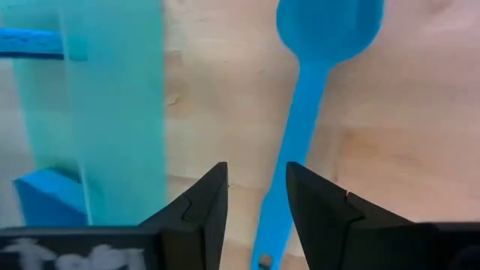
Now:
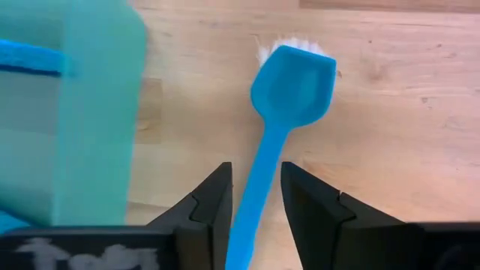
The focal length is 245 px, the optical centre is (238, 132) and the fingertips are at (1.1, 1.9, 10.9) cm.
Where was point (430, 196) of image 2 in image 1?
out of view
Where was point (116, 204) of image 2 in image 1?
[154, 176]
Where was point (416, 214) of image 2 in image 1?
out of view
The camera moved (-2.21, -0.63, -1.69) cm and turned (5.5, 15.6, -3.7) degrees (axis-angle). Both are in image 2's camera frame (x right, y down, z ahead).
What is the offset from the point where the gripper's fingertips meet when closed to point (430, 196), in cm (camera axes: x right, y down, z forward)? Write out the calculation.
Match in image 1: out of view, so can't triangulate
Depth by eye ≈ 14.4 cm
Right of the camera ≈ 11.5 cm
Down from the camera ≈ 3.8 cm
From the fingertips = (right, down, depth) - fingertips = (11.5, 3.8, 14.4) - (1.1, 1.9, 10.9) = (10.4, 1.9, 3.5) cm
Between the fingers? no
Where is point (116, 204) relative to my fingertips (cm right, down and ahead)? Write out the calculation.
Match in image 1: (154, 176)
Lens distortion: small
Corrected for the turn = (154, 176) rotated by (-5.5, -15.6, 3.7) degrees = (62, 201)
Parallax in x = 62 - 116 = -54 px
Pixels from centre = 62 - 238 = -176 px
Depth = (focal length * move right - pixels from centre * move ahead) / parallax = (245 * (-2.21) - (-176) * (-1.69)) / (-54) = (-541.45 - 297.44) / (-54) = -838.89 / (-54) = 15.5 cm
Right of the camera = (x - centre x) * depth / focal length = (116 - 238) * 15.5 / 245 = -7.7 cm
Down from the camera = (y - centre y) * depth / focal length = (204 - 132) * 15.5 / 245 = 4.6 cm
From the fingertips = (right, down, depth) - fingertips = (-7.7, 4.6, 15.5) - (1.1, 1.9, 10.9) = (-8.8, 2.7, 4.6) cm
Between the fingers? no
